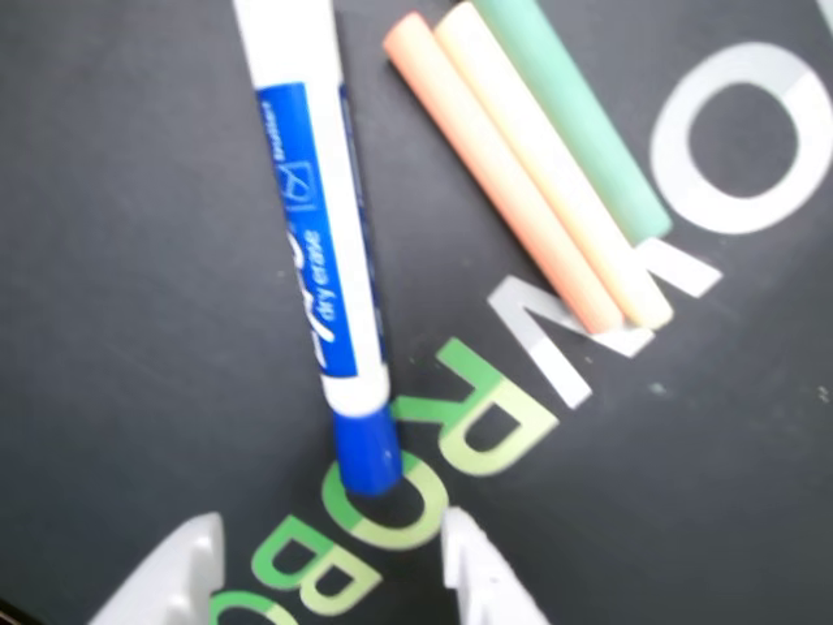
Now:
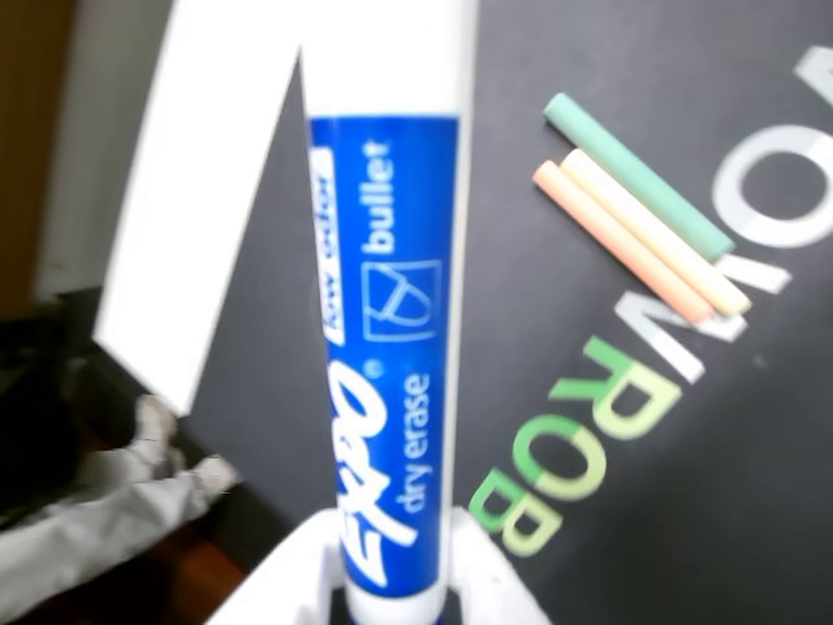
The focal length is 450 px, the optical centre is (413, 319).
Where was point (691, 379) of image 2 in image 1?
[573, 406]
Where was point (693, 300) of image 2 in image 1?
[600, 302]
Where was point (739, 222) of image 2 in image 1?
[677, 188]
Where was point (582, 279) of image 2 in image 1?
[447, 248]
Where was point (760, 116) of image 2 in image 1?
[742, 25]
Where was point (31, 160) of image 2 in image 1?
out of view
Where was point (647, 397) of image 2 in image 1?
[513, 426]
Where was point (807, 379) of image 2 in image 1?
[707, 411]
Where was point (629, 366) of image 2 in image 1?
[495, 383]
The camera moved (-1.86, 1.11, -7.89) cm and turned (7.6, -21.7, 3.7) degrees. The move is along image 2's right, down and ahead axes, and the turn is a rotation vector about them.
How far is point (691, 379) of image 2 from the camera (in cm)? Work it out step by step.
In image 1: (573, 406)
Lens distortion: small
With the camera's turn undone = (573, 406) rotated by (-7.6, 21.7, -3.7) degrees = (831, 482)
Parallax in x = 831 - 691 = 140 px
Pixels from centre = 831 - 413 = 418 px
Depth = (focal length * move right - pixels from centre * move ahead) / parallax = (450 * (-1.86) - 418 * (-7.89)) / 140 = (-837 - (-3298.02)) / 140 = 2461.02 / 140 = 17.6 cm
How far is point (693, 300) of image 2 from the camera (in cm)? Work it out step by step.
In image 1: (600, 302)
Lens distortion: small
With the camera's turn undone = (600, 302) rotated by (-7.6, 21.7, -3.7) degrees = (852, 344)
Parallax in x = 852 - 693 = 159 px
Pixels from centre = 852 - 413 = 439 px
Depth = (focal length * move right - pixels from centre * move ahead) / parallax = (450 * (-1.86) - 439 * (-7.89)) / 159 = (-837 - (-3463.71)) / 159 = 2626.71 / 159 = 16.5 cm
